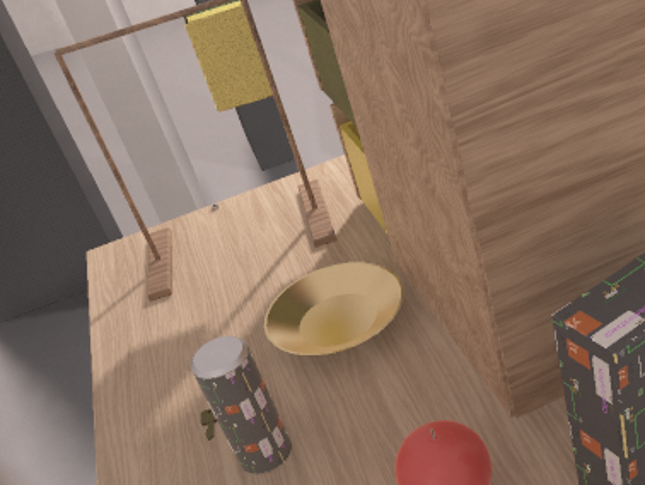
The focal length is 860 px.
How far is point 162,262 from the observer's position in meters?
1.160

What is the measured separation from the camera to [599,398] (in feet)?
1.901

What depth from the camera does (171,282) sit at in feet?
3.692

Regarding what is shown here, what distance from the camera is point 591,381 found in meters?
0.578

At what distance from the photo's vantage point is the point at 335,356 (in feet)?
3.003

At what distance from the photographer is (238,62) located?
105.1 centimetres
